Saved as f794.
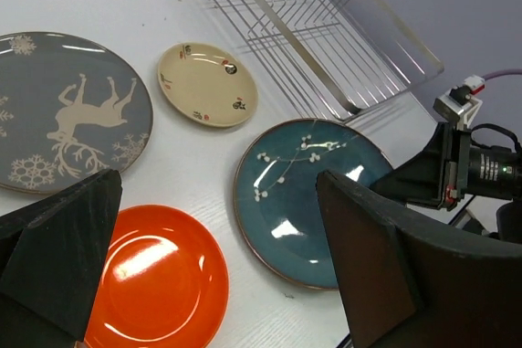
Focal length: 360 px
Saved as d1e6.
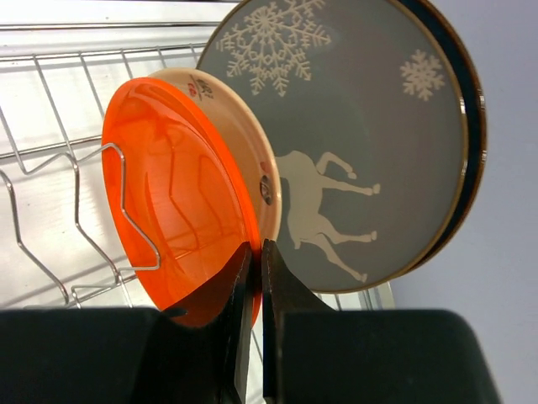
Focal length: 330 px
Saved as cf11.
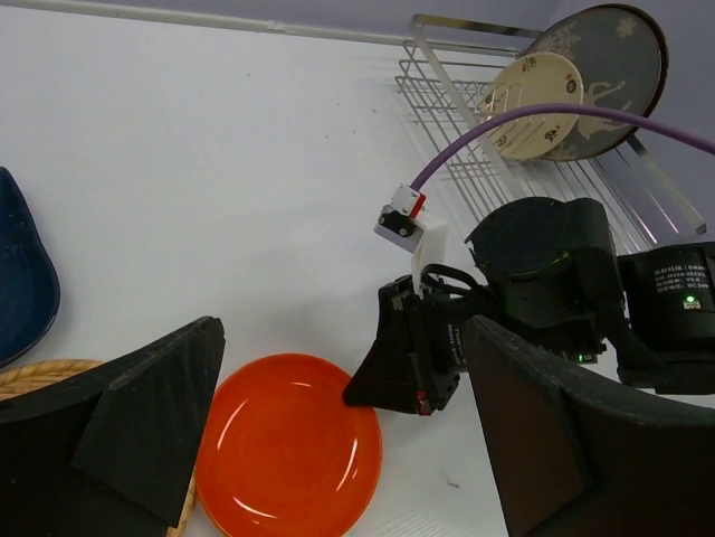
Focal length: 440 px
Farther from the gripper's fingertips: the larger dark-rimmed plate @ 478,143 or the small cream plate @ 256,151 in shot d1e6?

The larger dark-rimmed plate.

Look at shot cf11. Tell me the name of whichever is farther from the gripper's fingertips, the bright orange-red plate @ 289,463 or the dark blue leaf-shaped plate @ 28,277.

The dark blue leaf-shaped plate.

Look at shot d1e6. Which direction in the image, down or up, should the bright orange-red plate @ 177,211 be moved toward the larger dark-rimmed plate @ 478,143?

Up.

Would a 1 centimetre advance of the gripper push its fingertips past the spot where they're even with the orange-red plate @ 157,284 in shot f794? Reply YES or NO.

NO.

